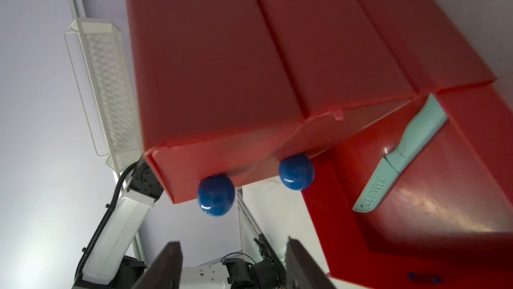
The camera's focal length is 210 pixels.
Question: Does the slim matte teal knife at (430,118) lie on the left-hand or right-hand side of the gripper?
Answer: right

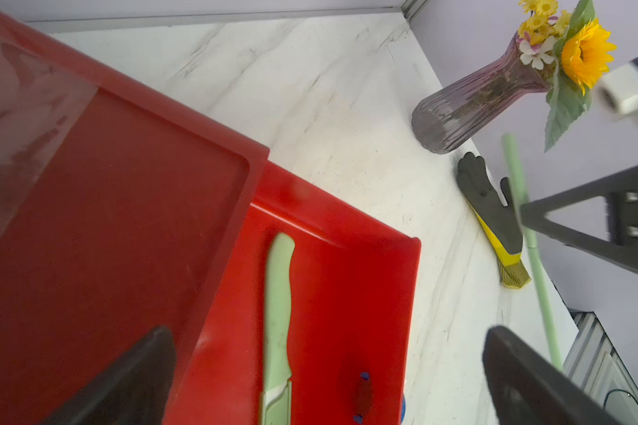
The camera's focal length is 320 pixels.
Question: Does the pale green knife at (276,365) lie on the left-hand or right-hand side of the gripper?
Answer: left

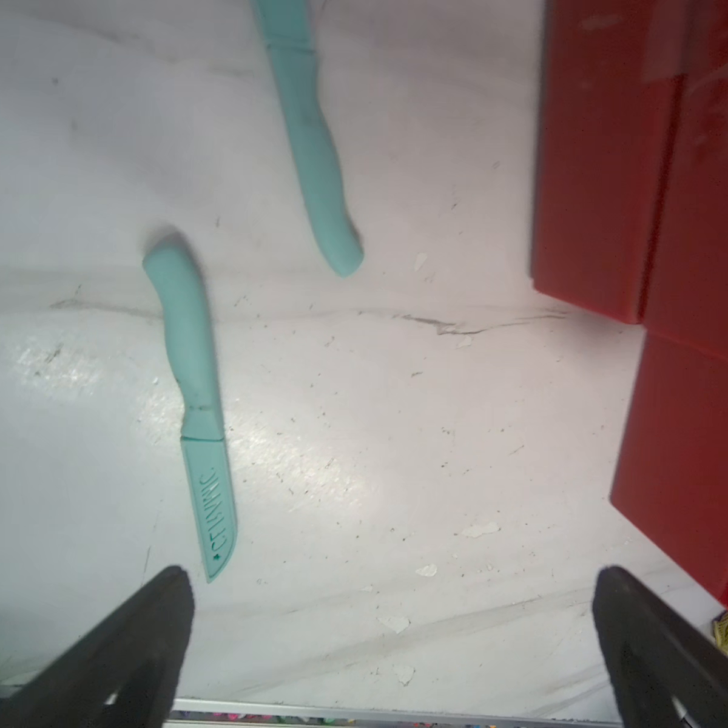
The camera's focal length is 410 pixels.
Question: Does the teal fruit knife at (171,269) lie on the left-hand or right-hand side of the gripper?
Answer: left

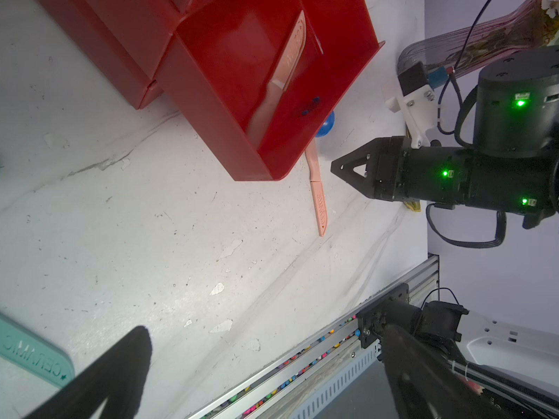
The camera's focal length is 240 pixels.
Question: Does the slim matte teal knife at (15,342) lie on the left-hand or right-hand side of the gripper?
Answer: left

